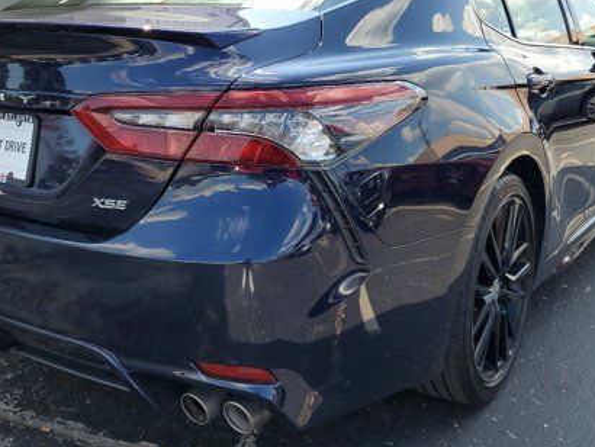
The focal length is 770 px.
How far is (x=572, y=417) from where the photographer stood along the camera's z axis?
8.76 ft

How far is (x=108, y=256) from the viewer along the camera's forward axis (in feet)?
5.94

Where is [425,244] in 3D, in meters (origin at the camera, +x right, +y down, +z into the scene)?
(0.34, 0.05, 2.05)

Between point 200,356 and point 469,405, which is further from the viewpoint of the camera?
point 469,405

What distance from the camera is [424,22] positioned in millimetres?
2294

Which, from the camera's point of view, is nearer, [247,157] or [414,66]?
[247,157]

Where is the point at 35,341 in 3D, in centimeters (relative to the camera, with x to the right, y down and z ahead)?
(-69, 31, 204)

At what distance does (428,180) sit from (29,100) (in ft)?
3.44

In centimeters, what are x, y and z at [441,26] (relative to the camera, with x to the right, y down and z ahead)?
(44, -60, 235)

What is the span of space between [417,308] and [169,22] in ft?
3.29

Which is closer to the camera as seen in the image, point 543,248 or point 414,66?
point 414,66

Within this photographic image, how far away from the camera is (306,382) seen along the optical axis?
6.05 ft

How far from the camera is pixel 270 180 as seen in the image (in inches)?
67.9

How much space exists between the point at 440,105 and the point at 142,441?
1.37m

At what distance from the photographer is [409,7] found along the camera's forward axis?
228 centimetres

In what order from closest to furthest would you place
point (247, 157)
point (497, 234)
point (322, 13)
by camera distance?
1. point (247, 157)
2. point (322, 13)
3. point (497, 234)

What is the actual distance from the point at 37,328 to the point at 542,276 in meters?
1.96

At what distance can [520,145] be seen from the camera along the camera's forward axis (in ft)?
8.24

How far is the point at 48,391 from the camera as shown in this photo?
2714mm

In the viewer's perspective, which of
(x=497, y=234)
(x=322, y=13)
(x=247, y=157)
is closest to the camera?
(x=247, y=157)

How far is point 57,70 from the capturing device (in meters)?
1.89

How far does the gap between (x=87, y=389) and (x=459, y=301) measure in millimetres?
1339

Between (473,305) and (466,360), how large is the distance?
174 millimetres
